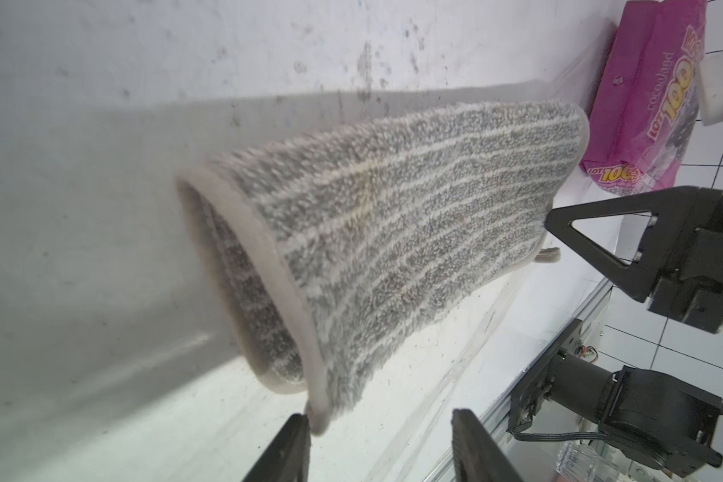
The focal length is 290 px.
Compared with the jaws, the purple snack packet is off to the right.
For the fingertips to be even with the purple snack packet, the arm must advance 207mm.
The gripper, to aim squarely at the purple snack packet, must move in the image up.
